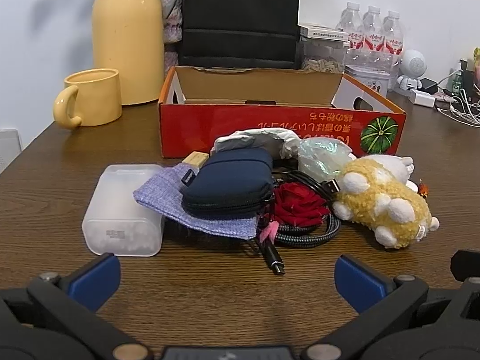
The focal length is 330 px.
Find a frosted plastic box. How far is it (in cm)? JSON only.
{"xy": [118, 226], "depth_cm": 24.3}
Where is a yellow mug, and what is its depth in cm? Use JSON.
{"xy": [89, 100], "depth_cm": 47.6}
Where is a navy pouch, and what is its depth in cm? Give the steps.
Location: (231, 186)
Edge pixels: (184, 185), (272, 182)
Size in pixels = √((272 − 184)² + (185 − 182)²) = 88 px
Physical size ≈ 7.1 cm
Distance from the camera = focal length × physical size / size in pixels = 330 × 7.1 / 88 = 26.6 cm
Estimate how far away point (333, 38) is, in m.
0.644
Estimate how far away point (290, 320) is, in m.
0.212
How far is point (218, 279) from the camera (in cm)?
24.5
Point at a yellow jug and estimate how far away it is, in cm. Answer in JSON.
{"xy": [128, 18], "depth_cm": 50.9}
